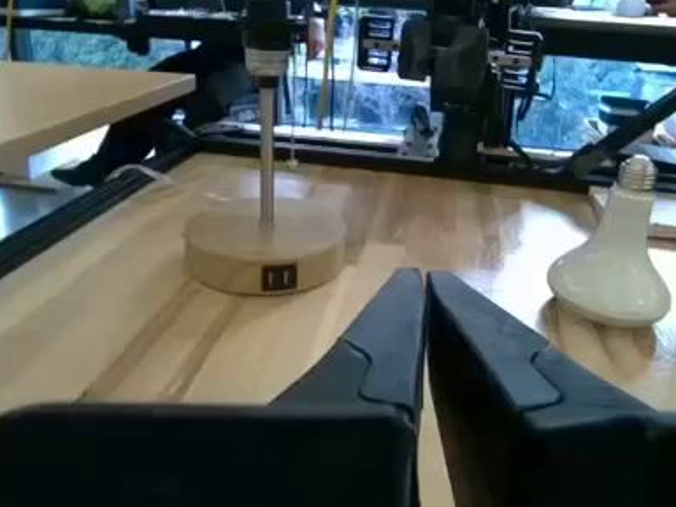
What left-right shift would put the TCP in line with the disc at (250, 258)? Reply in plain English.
Around 9.2 cm to the left.
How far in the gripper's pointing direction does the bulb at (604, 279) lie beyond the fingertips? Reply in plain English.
28.7 cm along the approach axis.
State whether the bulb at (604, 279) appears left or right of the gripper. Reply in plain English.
Right!
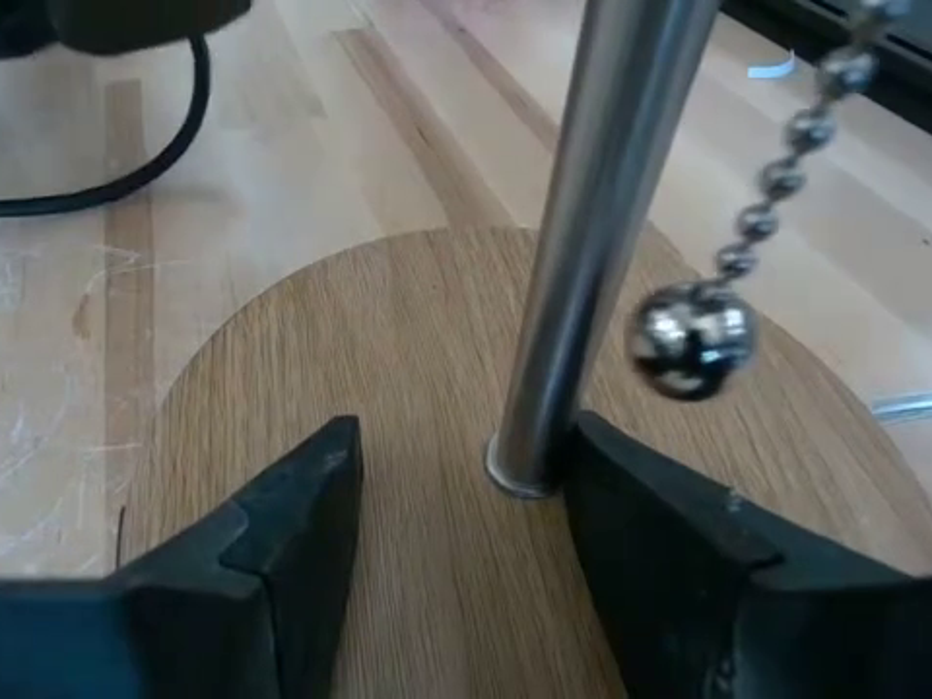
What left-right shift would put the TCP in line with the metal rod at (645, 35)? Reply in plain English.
Around 1.2 cm to the right.
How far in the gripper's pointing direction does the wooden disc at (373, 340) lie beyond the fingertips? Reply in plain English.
5.7 cm along the approach axis.
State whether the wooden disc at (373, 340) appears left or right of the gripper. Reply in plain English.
Left!
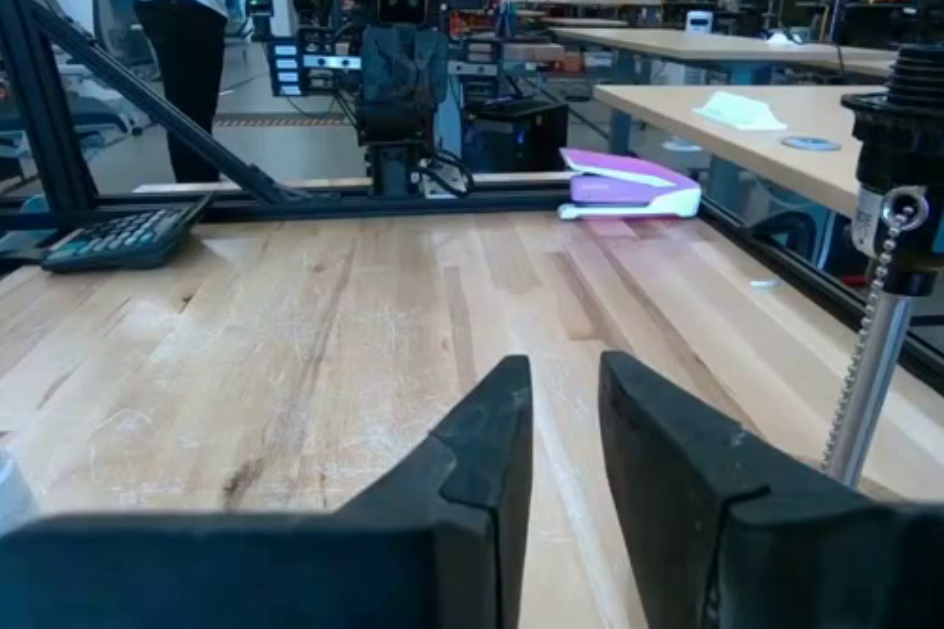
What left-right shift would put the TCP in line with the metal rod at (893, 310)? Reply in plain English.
Around 11.1 cm to the right.
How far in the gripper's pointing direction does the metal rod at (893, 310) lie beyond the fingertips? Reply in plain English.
7.8 cm along the approach axis.
